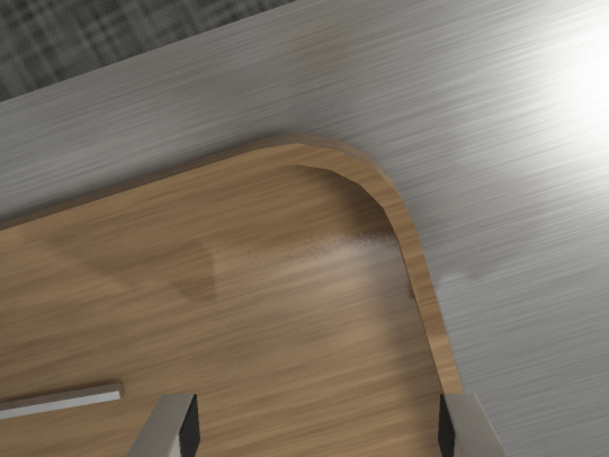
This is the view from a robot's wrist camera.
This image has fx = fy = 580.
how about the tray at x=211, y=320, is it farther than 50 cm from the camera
no
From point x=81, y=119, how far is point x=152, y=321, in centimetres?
7.4 cm
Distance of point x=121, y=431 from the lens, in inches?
9.0 in
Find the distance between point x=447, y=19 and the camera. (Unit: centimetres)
18.3 cm
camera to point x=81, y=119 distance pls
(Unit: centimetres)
19.7 cm
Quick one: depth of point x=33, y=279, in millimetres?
211 mm
